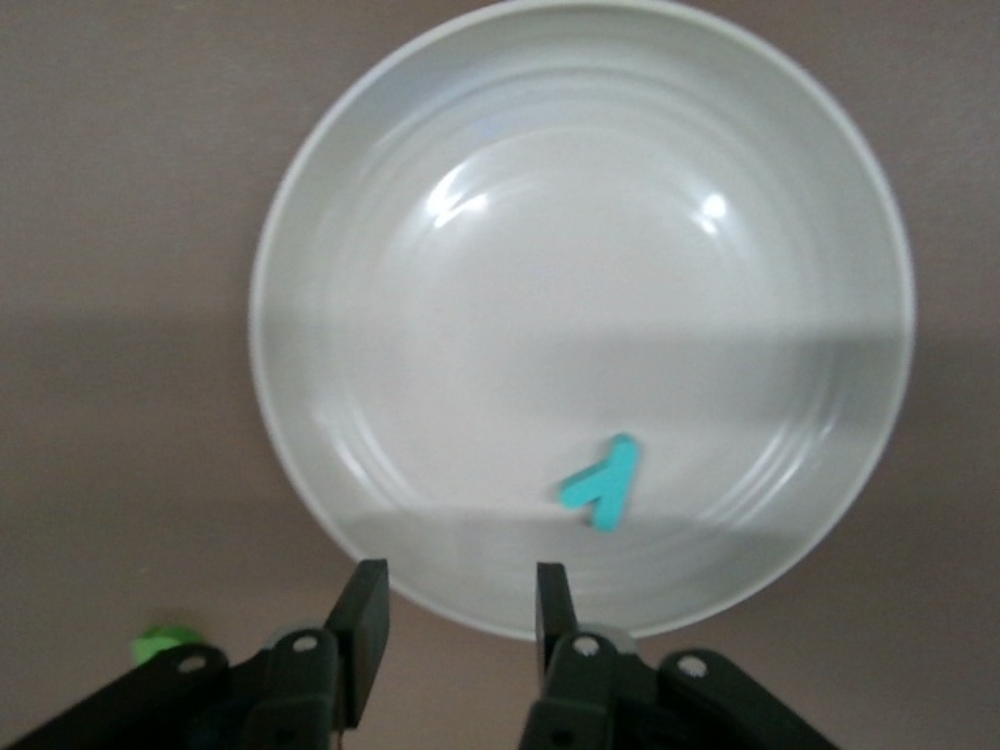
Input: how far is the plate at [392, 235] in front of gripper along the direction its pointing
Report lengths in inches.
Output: ~1.7 inches
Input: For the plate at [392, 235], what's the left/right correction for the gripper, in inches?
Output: left by 1.0 inches
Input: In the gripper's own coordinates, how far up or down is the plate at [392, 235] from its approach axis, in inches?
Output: up by 4.0 inches
